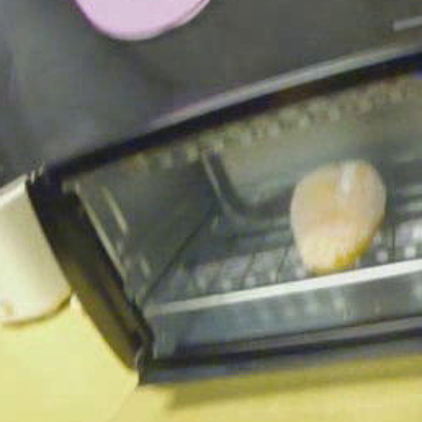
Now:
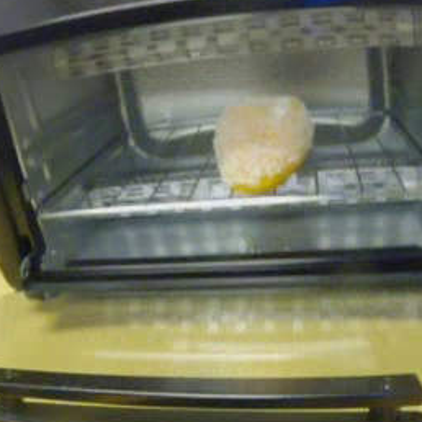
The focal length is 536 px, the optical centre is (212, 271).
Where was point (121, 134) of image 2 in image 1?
[215, 204]
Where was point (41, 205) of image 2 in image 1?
[145, 298]
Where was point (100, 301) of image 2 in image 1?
[213, 380]
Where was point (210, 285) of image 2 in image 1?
[312, 356]
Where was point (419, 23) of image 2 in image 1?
out of view
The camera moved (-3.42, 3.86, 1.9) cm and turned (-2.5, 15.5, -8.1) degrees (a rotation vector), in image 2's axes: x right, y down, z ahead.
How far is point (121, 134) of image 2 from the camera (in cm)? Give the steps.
Same point in image 1: (215, 204)
Lens distortion: too large to triangulate
Estimated depth ≈ 44.4 cm
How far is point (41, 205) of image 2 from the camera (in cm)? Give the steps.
Same point in image 1: (145, 298)
Lens distortion: too large to triangulate
Estimated depth ≈ 31.1 cm
